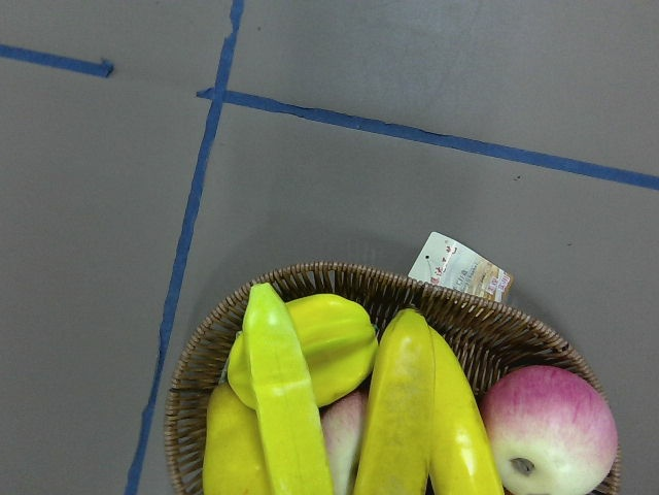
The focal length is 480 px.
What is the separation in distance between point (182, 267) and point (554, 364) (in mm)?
284

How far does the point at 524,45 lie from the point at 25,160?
15.95 inches

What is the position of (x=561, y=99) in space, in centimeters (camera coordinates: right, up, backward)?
(17.8, 11.3, -36.8)

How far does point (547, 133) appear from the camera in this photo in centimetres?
36.7

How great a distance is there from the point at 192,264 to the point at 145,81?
0.150 metres

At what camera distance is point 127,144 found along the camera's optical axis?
0.378 metres

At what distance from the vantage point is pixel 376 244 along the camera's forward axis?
37.0cm

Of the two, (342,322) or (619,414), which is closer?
(342,322)

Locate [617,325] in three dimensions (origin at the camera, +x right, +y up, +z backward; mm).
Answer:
(219, -61, -364)

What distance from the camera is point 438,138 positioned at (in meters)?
0.370

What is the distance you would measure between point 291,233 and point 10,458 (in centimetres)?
28.8

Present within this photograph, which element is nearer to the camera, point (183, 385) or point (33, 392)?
point (183, 385)

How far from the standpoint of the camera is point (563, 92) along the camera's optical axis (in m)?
0.368

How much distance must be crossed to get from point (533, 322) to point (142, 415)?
301mm

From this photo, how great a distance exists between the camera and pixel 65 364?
1.238 feet

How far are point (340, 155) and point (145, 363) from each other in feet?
0.735

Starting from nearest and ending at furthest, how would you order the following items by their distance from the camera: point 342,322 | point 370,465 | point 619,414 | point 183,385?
1. point 370,465
2. point 342,322
3. point 183,385
4. point 619,414

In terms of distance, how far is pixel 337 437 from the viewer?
296 mm

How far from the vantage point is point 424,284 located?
324 mm

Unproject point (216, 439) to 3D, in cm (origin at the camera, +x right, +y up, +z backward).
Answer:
(-7.3, -12.5, -30.7)

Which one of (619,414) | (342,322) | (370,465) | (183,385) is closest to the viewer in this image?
(370,465)

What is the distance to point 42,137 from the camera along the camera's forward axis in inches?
14.99

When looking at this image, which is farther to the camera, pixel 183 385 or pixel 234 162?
pixel 234 162
